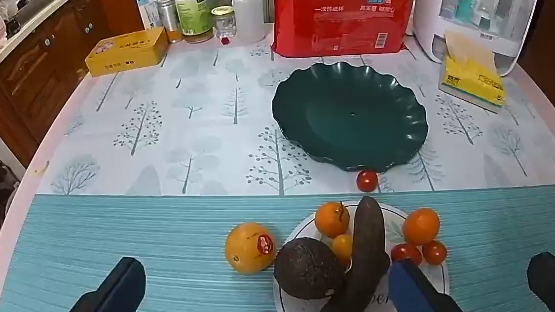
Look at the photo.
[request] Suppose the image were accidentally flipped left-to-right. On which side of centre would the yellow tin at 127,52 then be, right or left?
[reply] right
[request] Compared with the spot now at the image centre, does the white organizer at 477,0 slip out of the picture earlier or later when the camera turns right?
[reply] later
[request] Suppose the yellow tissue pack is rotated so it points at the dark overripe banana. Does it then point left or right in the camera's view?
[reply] left
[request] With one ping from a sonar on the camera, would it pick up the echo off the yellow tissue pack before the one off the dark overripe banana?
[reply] no
